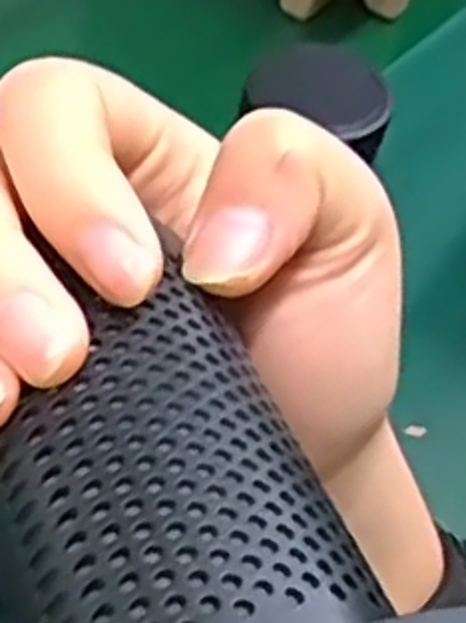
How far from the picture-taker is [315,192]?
20.2 cm

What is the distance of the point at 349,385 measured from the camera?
22.5 centimetres

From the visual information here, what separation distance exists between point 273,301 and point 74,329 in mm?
58

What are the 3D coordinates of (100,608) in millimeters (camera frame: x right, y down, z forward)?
(-18, 40, 150)

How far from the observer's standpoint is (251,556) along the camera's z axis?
15.1 cm

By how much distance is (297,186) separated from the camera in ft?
0.656

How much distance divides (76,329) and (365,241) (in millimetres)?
69

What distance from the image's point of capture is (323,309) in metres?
0.220

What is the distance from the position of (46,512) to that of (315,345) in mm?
77

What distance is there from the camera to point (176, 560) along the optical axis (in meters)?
0.150

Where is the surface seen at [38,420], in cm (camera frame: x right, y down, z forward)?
(-3.0, 1.7, 17.1)

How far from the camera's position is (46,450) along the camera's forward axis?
16.8cm

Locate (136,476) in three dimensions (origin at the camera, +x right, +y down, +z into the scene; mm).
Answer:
(-14, 24, 160)

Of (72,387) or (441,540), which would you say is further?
(441,540)

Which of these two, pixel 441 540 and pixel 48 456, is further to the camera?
pixel 441 540

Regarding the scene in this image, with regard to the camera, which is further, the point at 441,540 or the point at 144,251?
the point at 441,540

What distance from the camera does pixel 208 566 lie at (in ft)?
0.488

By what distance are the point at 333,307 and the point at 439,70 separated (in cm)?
65.9

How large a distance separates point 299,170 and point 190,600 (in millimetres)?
84

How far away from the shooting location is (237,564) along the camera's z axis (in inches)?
5.88
